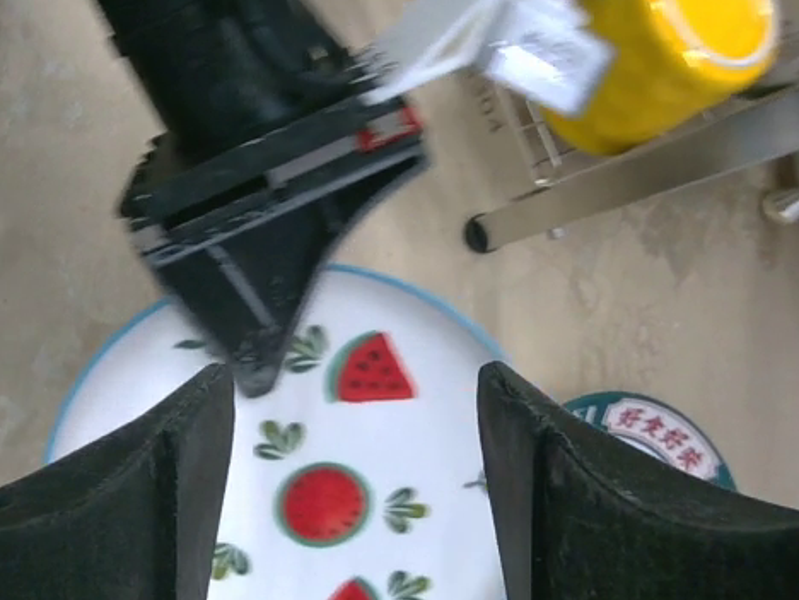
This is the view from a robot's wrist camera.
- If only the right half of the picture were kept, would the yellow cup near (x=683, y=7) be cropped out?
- no
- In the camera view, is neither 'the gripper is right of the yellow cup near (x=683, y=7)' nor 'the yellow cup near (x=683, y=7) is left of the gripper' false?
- no
